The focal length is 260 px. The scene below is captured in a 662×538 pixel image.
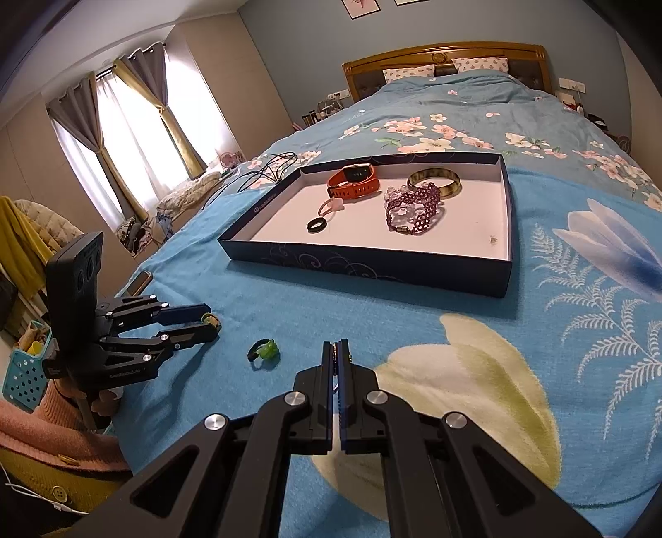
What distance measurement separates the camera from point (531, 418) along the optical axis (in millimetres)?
85

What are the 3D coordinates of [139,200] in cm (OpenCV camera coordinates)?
(-184.0, -82.6, 180.4)

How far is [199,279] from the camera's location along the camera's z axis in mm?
299

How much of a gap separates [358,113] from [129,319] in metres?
1.48

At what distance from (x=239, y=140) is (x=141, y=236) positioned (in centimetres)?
134.3

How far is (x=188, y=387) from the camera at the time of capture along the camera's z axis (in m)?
0.18

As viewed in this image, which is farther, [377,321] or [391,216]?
[391,216]

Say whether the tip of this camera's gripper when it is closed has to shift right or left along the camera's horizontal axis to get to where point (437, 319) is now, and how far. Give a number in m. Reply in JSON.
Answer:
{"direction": "right", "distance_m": 0.065}

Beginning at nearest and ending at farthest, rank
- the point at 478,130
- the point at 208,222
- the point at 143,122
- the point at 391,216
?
1. the point at 391,216
2. the point at 208,222
3. the point at 478,130
4. the point at 143,122

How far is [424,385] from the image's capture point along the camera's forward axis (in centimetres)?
12.4

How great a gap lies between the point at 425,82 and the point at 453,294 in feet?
6.39

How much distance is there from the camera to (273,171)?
91.4 cm

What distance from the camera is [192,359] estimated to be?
0.664 ft

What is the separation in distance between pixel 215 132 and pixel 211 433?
290.1cm

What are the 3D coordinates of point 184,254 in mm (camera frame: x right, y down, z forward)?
(-251, -55, 378)

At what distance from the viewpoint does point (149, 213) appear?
187.1cm

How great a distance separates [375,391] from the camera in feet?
0.27

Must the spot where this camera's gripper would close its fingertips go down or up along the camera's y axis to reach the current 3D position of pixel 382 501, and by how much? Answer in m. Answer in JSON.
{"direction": "down", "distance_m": 0.066}

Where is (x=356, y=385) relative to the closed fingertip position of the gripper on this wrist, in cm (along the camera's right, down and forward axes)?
(0.8, 0.0, -4.0)

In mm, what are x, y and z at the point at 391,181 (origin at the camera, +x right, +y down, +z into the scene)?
(74, -134, 298)

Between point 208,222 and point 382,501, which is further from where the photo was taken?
point 208,222

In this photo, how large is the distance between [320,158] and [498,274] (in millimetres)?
617

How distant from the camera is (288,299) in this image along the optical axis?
0.21 metres

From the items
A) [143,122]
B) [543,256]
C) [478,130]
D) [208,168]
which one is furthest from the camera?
[208,168]

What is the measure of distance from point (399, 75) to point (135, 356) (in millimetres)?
2252

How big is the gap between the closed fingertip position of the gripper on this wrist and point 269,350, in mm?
60

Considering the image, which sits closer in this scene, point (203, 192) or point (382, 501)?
point (382, 501)
